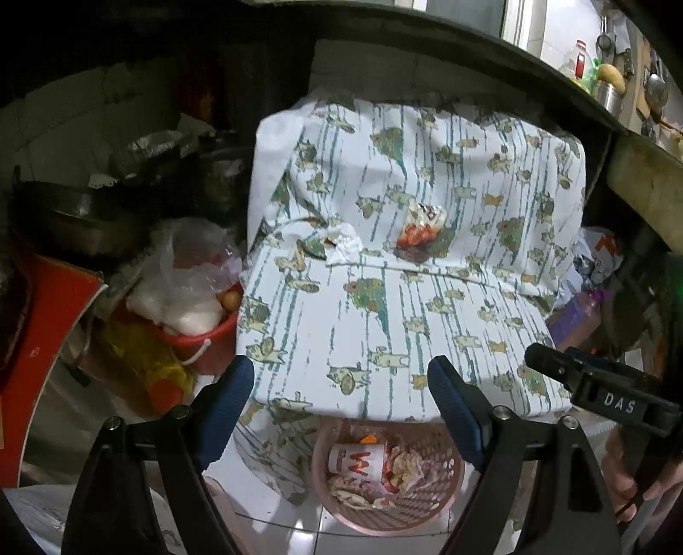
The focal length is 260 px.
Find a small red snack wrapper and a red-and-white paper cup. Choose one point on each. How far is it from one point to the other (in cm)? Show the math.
Small red snack wrapper: at (421, 231), depth ≈ 44.5 cm
Red-and-white paper cup: at (357, 461), depth ≈ 37.8 cm
Difference across the image ≈ 41.5 cm
Depth difference = 44.5 - 37.8 = 6.7 cm
Straight-line distance = √(difference across the image² + depth difference²) = √(41.5² + 6.7²) = 42.0 cm
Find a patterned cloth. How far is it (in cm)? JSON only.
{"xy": [427, 308], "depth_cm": 40.7}
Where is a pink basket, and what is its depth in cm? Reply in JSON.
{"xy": [420, 503], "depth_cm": 32.6}
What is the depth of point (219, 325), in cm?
45.4
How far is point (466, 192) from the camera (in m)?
0.411
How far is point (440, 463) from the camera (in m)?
0.368
